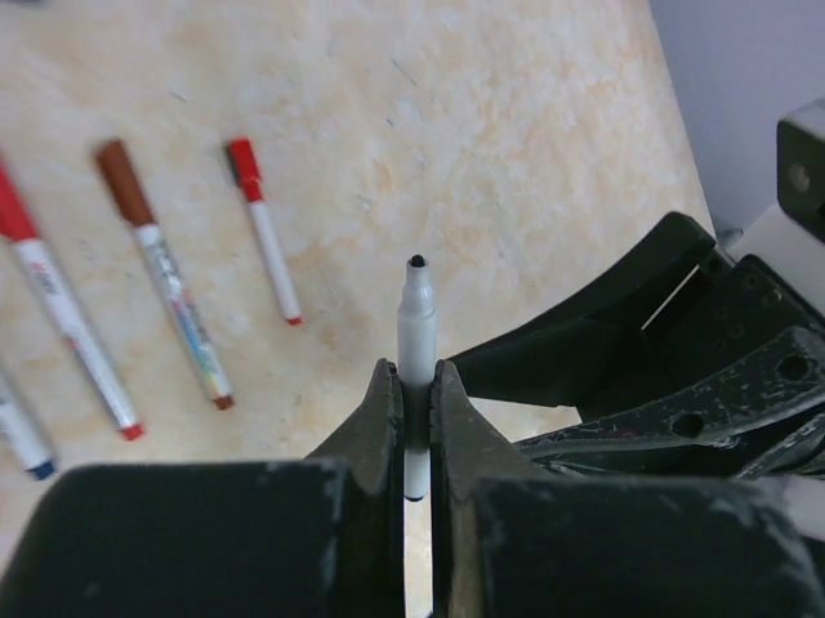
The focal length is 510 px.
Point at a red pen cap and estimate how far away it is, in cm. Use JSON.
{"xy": [239, 148], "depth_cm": 26.4}
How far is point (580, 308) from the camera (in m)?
0.20
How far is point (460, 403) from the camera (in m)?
0.11
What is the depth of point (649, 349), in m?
0.21
